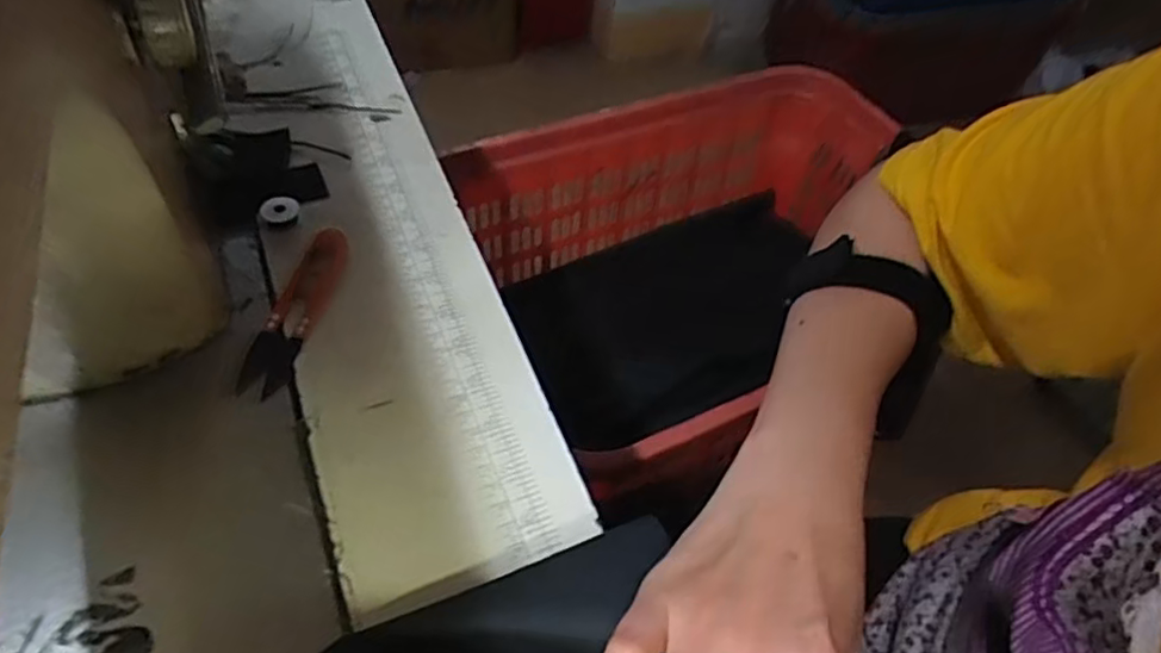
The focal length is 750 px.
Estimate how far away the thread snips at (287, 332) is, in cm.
38.5
